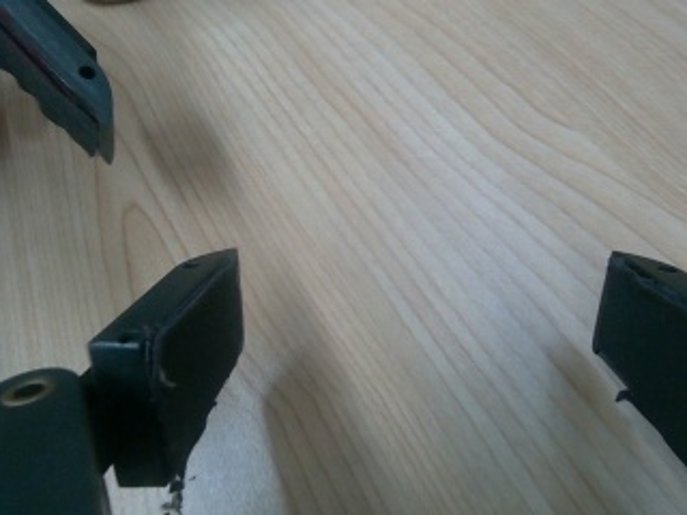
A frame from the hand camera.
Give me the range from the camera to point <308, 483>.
From the viewpoint of this photo, point <308, 483> is 4 inches away.

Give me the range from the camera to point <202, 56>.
From the viewpoint of this photo, point <202, 56> is 7 inches away.

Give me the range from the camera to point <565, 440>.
From the viewpoint of this photo, point <565, 440> is 4 inches away.

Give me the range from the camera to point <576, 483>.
From the viewpoint of this photo, point <576, 483> is 4 inches away.

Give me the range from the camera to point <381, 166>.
From the viewpoint of this photo, point <381, 166> is 6 inches away.

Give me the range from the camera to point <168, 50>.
From the viewpoint of this photo, point <168, 50> is 7 inches away.

